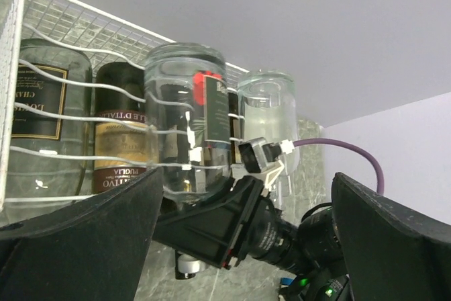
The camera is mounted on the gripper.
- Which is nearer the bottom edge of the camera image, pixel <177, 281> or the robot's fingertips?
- Pixel <177, 281> is closer to the bottom edge than the robot's fingertips.
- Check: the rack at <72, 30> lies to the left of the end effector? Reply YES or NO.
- YES
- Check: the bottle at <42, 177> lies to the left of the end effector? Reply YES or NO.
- YES
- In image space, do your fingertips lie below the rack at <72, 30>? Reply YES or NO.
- YES.
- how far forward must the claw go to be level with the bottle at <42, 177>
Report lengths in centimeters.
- Something like 7.4 cm.
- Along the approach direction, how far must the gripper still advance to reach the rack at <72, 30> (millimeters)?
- 300 mm.
